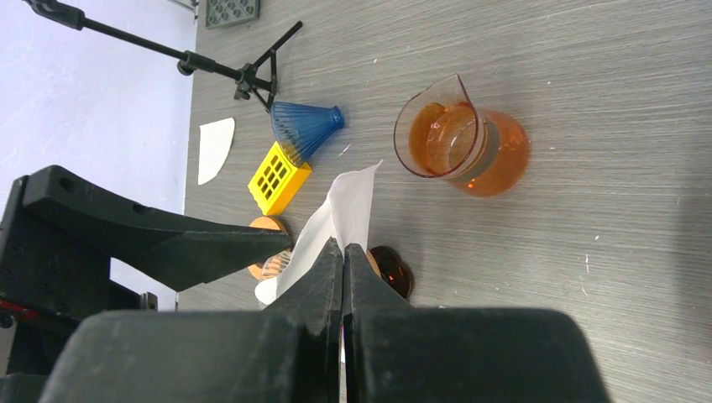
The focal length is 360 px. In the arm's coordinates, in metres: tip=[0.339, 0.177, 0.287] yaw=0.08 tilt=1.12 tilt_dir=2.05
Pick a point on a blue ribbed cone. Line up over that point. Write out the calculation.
Blue ribbed cone: at (305, 125)
Spot straight below the gripper: (516, 245)
Offset right in the image ~ -0.243 m
Offset up in the image ~ 0.160 m
Image right, in the arm's axes = (cos(yaw), sin(yaw)) = (cos(0.08), sin(0.08)) = (0.997, 0.080)
Image up, in the arm's axes = (-sin(yaw), cos(yaw)) = (-0.080, 0.997)
Move = offset right * image right + offset up * image up = -0.243 * (0.997, 0.080) + 0.160 * (-0.080, 0.997) = (-0.255, 0.140) m
Target = tip + move = (0.339, 0.177) + (-0.255, 0.140) = (0.084, 0.317) m
Length of the move = sqrt((-0.255)**2 + 0.140**2) = 0.291 m
Lined up before the move (within 0.02 m)? 0.291 >= 0.02, so no
